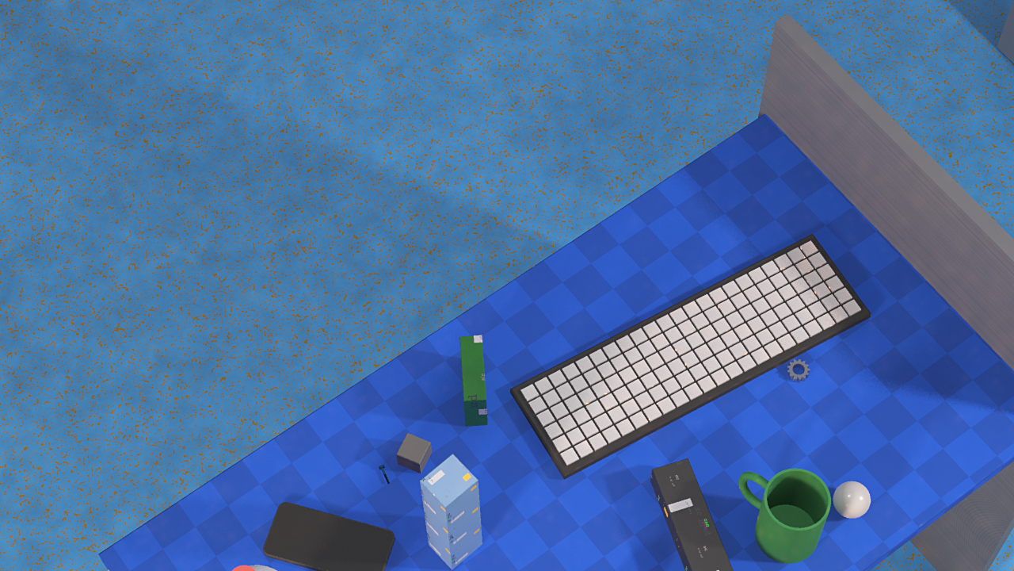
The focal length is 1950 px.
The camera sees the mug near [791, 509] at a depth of 228cm.
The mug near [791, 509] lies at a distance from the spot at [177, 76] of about 152cm.
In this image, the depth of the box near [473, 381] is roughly 228cm.
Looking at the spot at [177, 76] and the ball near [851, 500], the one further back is the spot at [177, 76].
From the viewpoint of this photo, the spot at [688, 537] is 223cm away.
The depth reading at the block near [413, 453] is 229cm.
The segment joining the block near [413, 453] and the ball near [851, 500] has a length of 51cm.
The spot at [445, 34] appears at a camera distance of 338cm.
